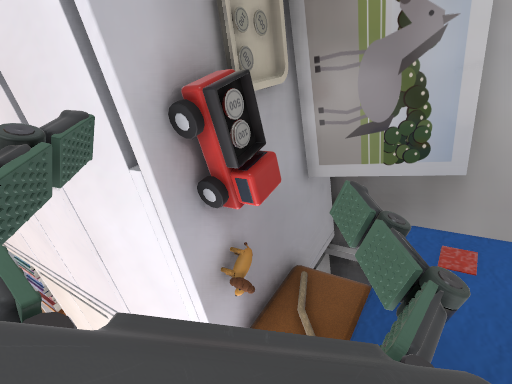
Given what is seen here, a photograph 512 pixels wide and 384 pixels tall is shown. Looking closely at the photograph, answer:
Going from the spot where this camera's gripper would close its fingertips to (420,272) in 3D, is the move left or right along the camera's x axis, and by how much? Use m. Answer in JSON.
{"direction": "right", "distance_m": 0.080}

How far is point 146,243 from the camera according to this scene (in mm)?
334

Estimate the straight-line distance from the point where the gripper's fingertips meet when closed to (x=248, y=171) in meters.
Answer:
0.103

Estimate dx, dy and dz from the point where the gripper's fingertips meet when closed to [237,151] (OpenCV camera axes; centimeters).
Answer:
(-0.1, -2.5, 11.2)

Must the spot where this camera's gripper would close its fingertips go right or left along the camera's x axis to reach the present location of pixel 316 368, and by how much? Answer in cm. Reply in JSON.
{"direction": "right", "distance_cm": 2.6}

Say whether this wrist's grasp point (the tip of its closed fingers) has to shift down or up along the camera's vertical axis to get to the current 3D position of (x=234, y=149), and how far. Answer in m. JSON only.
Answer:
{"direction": "up", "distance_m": 0.026}

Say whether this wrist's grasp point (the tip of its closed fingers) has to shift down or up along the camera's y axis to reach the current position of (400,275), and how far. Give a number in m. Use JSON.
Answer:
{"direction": "down", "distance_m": 0.046}

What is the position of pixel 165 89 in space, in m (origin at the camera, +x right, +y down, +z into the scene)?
(-0.076, -0.087, 0.255)

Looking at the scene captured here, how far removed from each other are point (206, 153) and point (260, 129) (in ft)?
0.188

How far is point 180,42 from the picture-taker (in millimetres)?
261

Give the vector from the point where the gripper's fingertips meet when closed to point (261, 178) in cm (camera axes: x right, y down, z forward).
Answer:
(2.2, 0.0, 11.1)

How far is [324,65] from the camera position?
409mm

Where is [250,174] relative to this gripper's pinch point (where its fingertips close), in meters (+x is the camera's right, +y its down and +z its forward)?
(0.012, -0.003, 0.100)

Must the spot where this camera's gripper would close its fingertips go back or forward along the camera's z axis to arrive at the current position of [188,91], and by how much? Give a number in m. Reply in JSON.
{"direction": "forward", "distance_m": 0.077}

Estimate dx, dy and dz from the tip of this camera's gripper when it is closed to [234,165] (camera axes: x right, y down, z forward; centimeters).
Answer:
(-0.3, -1.1, 9.9)

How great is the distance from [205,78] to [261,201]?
120mm

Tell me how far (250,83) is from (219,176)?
8.9 centimetres

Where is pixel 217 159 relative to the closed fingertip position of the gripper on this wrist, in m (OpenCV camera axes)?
(-0.018, -0.017, 0.105)

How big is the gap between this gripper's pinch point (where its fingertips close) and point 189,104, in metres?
0.103

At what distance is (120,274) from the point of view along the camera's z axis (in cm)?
43.6
